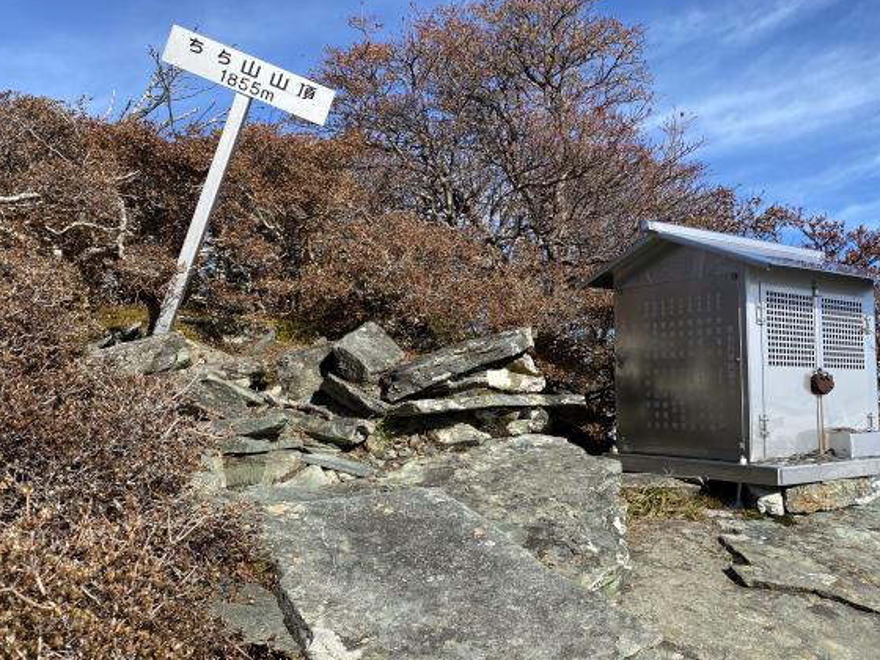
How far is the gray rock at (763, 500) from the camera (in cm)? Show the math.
Edge pixels: (746, 486), (783, 514)
Real span ≈ 40.5 cm
Apparent span = √((783 − 746)² + (514 − 486)²) = 46 px
Focal length ≈ 730 px
Distance = focal length × real span / apparent span = 730 × 40.5 / 46 = 642.7 cm
